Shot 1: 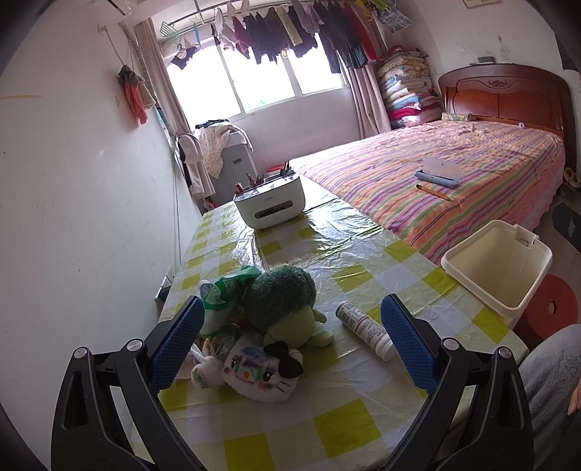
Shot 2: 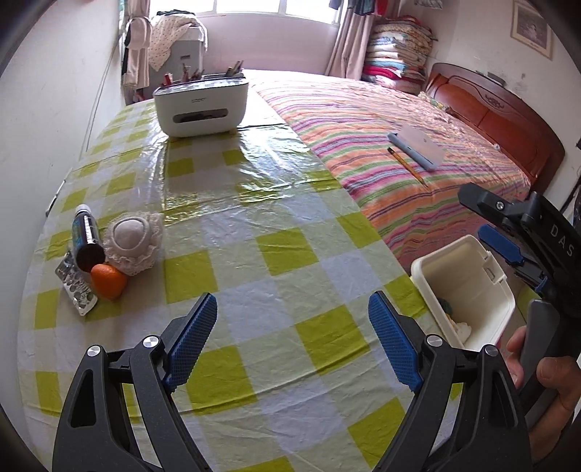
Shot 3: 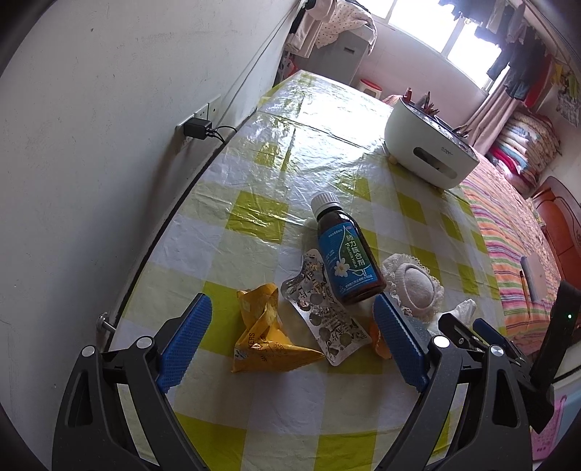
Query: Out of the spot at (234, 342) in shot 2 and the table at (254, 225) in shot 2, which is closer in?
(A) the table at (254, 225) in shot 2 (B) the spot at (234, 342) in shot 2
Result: (B) the spot at (234, 342) in shot 2
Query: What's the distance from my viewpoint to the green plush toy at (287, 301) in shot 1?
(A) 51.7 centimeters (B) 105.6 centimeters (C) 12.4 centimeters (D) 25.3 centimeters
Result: (D) 25.3 centimeters
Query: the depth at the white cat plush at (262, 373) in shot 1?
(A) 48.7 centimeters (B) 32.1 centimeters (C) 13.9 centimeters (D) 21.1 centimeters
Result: (D) 21.1 centimeters
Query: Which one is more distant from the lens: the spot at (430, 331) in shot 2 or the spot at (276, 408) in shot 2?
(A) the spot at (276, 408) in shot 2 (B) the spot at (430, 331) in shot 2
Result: (B) the spot at (430, 331) in shot 2
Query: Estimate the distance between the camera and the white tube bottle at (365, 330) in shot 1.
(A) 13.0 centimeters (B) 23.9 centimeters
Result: (B) 23.9 centimeters
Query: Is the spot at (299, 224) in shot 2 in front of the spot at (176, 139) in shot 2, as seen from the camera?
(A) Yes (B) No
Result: (A) Yes
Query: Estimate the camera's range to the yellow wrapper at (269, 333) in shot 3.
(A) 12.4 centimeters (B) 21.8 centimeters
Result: (A) 12.4 centimeters
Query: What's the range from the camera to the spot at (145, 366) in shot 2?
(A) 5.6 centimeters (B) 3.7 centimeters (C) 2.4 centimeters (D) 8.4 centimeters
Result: (A) 5.6 centimeters
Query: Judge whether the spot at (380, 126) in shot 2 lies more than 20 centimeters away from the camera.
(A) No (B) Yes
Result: (B) Yes
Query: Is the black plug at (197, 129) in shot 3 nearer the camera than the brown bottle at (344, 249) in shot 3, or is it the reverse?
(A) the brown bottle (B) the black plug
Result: (A) the brown bottle
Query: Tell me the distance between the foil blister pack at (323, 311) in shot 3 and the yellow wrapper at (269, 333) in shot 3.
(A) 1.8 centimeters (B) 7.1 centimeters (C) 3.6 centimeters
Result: (B) 7.1 centimeters
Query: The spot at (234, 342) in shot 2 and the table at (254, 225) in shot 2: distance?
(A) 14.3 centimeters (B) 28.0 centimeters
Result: (A) 14.3 centimeters
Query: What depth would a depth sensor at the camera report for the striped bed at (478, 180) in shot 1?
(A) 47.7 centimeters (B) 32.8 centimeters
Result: (A) 47.7 centimeters
